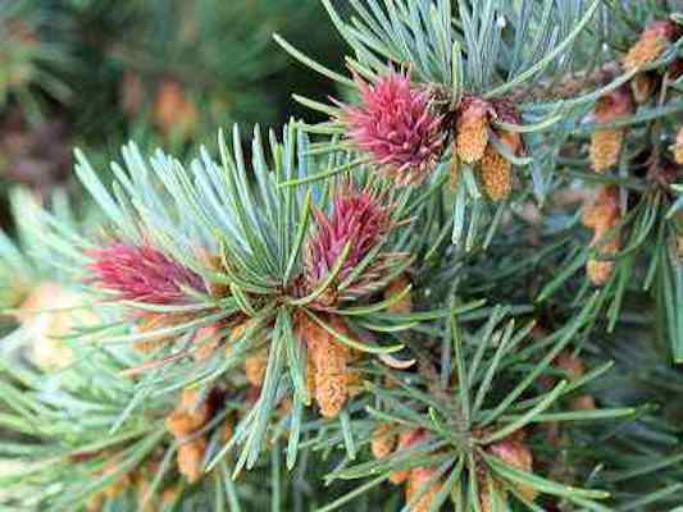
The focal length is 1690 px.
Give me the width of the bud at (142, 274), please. About 1.2 cm.
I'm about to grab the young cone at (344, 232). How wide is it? About 1.4 cm.
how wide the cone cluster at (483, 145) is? About 1.4 cm.
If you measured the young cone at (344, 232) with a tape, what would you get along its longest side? About 2.4 cm.
